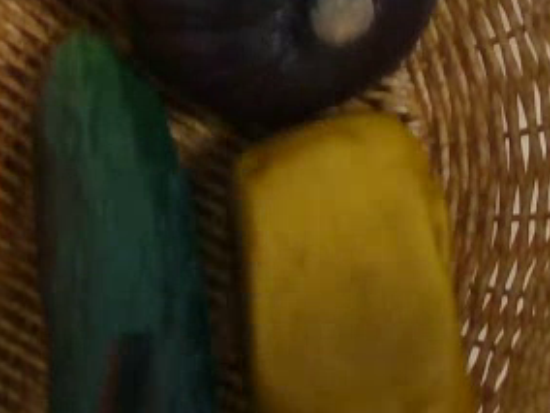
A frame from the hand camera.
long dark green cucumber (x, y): (115,210)
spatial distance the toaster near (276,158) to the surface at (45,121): not in this picture
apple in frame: false
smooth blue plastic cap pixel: not visible
